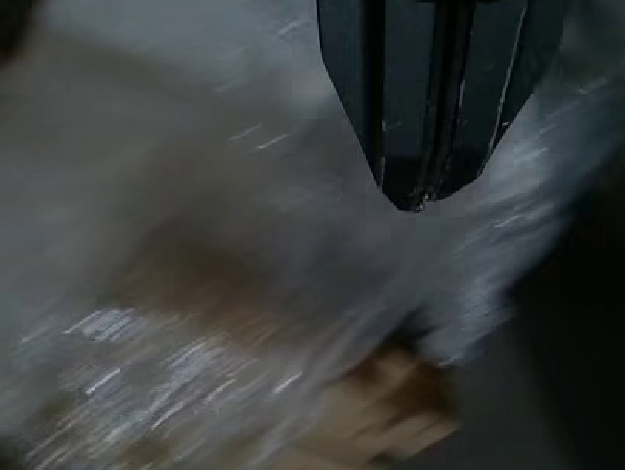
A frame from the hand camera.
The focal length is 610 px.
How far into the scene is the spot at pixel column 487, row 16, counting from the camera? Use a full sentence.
In this image, the depth of the spot at pixel column 487, row 16 is roughly 2.8 inches.
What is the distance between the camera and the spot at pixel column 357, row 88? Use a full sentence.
Looking through the camera, the spot at pixel column 357, row 88 is about 3.2 inches away.
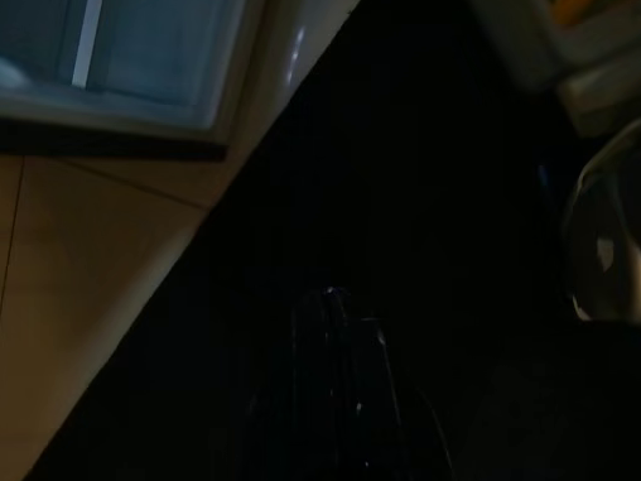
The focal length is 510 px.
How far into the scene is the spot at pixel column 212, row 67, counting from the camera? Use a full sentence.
In this image, the depth of the spot at pixel column 212, row 67 is roughly 18.9 inches.
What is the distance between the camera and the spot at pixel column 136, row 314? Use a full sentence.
Looking through the camera, the spot at pixel column 136, row 314 is about 27.3 inches away.
